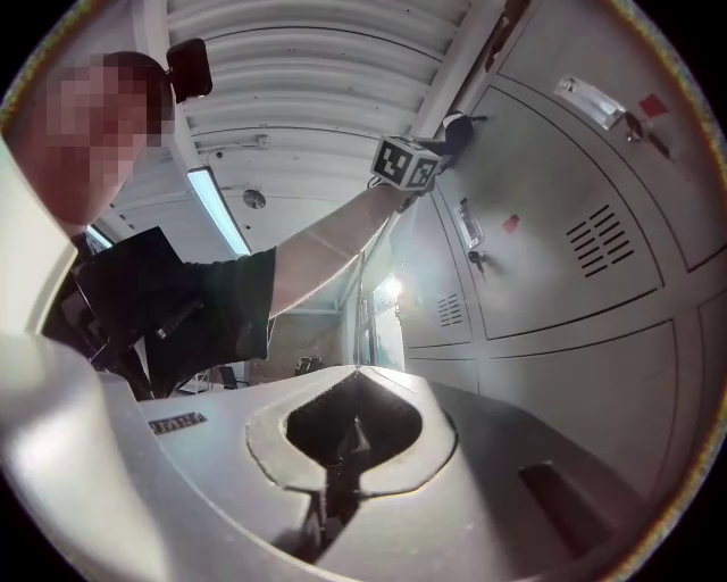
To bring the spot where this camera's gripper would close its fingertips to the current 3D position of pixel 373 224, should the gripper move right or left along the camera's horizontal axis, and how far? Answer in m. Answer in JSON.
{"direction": "right", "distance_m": 0.026}

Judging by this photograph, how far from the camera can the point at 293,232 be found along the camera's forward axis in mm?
2112

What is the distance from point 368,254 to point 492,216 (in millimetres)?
2236

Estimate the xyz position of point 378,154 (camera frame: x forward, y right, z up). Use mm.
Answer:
(225, 25, 204)

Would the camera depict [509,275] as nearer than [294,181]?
Yes

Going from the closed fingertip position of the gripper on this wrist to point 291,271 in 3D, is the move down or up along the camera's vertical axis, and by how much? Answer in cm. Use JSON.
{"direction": "up", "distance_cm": 7.7}

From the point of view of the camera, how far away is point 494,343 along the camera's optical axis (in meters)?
0.236

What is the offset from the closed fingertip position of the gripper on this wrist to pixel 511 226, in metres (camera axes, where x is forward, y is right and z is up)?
(0.103, 0.239, 0.146)

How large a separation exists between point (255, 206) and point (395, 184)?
1398mm

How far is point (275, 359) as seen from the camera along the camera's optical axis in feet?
12.643

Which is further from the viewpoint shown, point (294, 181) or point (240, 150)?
point (294, 181)

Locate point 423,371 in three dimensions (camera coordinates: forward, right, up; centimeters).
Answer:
(42.4, 16.4, -22.9)

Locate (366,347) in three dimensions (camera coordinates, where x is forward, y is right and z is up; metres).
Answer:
(3.404, 0.078, -1.244)

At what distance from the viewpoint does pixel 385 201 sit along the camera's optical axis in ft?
0.933

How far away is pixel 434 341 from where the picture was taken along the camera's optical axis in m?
0.393

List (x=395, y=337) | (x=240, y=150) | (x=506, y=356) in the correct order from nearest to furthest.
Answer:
(x=506, y=356)
(x=240, y=150)
(x=395, y=337)

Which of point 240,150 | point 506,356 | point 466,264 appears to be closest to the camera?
point 506,356

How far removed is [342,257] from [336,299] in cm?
393.1

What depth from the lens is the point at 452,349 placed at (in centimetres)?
33.2

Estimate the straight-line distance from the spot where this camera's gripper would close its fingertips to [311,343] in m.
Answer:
4.546

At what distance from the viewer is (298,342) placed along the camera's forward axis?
415.9 cm

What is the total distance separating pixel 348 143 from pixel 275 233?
146.5 cm

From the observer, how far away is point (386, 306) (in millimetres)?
2749

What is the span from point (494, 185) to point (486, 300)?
202 mm

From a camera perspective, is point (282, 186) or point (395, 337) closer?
point (282, 186)

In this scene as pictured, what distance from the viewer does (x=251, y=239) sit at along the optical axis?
213.1 centimetres

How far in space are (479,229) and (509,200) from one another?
74mm
